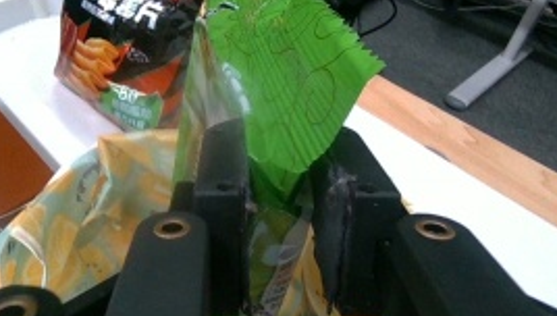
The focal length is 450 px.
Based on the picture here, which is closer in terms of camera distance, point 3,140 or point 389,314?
point 389,314

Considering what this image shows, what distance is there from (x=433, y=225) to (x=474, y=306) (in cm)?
1.8

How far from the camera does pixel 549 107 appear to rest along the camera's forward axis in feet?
5.039

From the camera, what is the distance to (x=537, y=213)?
1.381ft

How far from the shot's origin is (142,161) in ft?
0.835

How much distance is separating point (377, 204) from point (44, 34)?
1.740ft

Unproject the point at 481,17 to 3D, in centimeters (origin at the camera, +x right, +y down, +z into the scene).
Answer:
(80.9, -56.7, 188.0)

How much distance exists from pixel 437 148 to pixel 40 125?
1.257 feet

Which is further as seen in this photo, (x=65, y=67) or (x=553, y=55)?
(x=553, y=55)

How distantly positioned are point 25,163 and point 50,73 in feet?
0.626

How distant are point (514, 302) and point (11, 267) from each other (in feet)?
0.657

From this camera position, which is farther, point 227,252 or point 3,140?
point 3,140

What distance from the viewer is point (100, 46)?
34.3 centimetres

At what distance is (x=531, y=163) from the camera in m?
0.466

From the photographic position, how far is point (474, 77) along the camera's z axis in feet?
5.086

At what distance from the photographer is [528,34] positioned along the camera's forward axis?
158.1 centimetres

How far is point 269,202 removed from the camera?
0.333ft

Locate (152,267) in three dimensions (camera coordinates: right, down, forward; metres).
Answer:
(-0.017, 0.015, 0.062)

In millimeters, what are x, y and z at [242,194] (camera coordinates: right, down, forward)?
(-6, 6, 77)

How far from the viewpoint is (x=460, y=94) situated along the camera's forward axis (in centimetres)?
148.3

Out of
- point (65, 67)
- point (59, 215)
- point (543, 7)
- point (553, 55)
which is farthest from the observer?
point (553, 55)

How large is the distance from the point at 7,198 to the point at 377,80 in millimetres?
404

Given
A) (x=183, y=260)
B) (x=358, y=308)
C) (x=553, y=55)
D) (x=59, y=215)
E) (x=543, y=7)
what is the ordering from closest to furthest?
(x=183, y=260) < (x=358, y=308) < (x=59, y=215) < (x=543, y=7) < (x=553, y=55)
